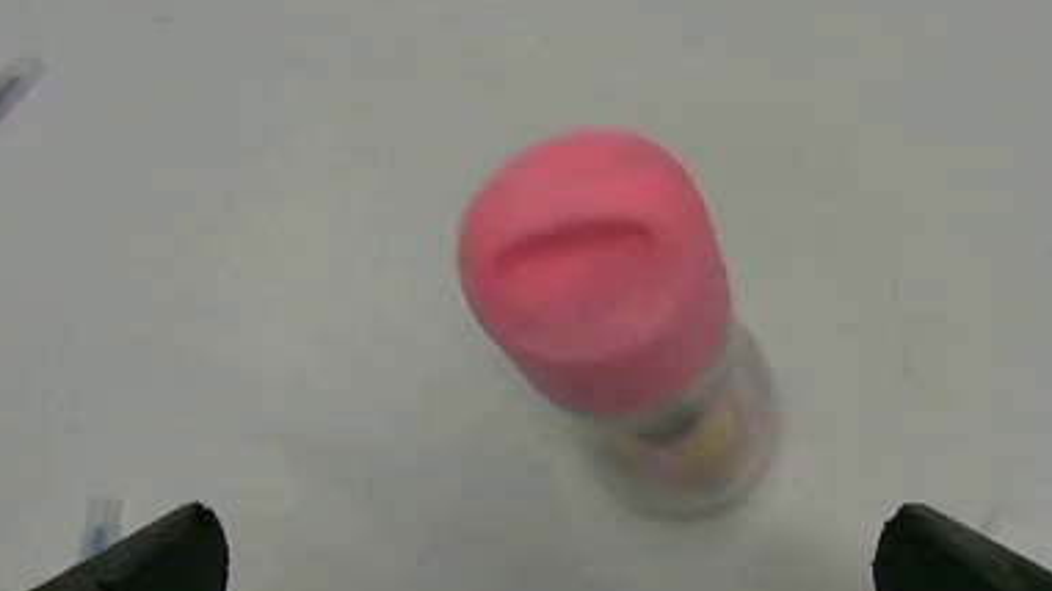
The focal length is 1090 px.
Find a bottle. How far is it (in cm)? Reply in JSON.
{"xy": [589, 255], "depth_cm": 16.7}
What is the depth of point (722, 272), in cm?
18.2
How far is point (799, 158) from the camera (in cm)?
30.2
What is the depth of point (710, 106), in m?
0.31
